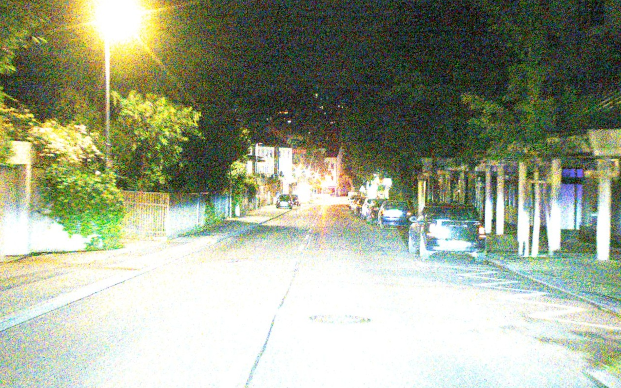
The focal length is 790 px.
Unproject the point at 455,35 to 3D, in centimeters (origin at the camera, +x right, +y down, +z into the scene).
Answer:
(503, -524, 2715)

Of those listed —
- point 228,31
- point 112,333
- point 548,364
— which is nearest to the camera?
point 548,364

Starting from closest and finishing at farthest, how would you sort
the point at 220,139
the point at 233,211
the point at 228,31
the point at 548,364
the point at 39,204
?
1. the point at 548,364
2. the point at 39,204
3. the point at 228,31
4. the point at 220,139
5. the point at 233,211

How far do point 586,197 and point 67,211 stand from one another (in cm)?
1603

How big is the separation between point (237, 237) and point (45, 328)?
22103 mm

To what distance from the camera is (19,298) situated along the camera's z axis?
11383 mm

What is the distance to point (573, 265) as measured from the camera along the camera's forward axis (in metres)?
18.0

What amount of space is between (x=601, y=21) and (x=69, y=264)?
21.3 meters

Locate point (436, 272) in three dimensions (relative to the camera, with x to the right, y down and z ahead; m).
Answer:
(2.72, 1.61, 16.82)

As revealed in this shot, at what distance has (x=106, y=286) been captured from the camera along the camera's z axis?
44.3 ft

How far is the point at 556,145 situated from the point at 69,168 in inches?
523

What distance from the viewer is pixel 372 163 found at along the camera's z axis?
6094 centimetres

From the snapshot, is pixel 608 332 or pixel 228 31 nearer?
pixel 608 332

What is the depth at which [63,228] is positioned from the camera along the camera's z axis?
21640mm

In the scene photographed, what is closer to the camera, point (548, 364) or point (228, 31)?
point (548, 364)

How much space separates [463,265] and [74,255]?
9580 millimetres

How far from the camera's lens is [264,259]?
780 inches

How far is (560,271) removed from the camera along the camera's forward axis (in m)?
16.9

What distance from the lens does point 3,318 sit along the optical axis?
9.71 meters

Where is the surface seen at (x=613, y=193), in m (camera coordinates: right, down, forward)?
(9.07, 0.00, 23.16)

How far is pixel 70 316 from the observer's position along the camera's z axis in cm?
1051

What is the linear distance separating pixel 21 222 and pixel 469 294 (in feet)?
44.1

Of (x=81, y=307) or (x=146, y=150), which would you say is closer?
(x=81, y=307)
